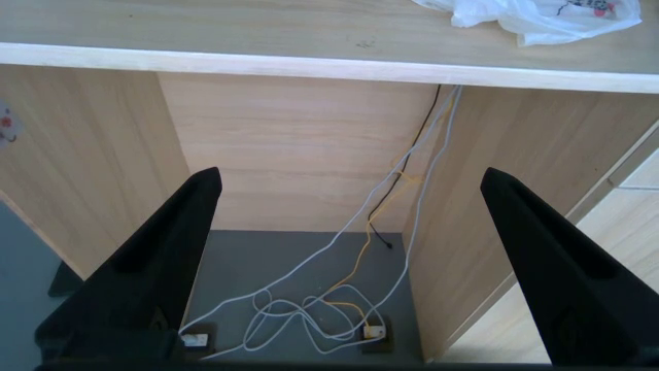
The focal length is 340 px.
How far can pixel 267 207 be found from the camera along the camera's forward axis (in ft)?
3.944

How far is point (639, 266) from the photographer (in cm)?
56.3

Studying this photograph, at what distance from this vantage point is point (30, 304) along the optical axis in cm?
105.7

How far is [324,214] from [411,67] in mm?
974

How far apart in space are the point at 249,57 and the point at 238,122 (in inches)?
27.46

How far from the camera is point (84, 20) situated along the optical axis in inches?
12.39

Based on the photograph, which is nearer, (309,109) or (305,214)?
(309,109)

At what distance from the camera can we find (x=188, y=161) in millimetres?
1040

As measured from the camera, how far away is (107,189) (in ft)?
2.155

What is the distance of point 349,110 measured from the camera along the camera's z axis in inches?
36.26

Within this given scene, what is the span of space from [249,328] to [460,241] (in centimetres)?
69.7

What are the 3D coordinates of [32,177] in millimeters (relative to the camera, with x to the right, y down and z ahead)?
(-428, -19, 491)

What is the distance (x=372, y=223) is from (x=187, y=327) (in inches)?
27.82

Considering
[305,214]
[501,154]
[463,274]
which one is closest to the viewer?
[501,154]

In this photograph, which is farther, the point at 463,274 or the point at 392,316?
the point at 392,316

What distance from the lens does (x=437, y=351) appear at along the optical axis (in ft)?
3.149

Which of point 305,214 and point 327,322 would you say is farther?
point 305,214

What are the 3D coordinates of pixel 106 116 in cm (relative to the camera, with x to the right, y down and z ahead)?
(-42.6, -14.1, 64.9)

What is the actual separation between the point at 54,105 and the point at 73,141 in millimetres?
66

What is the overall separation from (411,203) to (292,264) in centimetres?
46.7

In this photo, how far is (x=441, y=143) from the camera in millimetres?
950

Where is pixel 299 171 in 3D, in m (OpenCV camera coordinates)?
(-0.098, -0.061, 1.082)

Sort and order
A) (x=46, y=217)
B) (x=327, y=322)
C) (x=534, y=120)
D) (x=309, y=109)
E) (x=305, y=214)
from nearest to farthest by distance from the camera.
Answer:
(x=46, y=217), (x=534, y=120), (x=309, y=109), (x=327, y=322), (x=305, y=214)
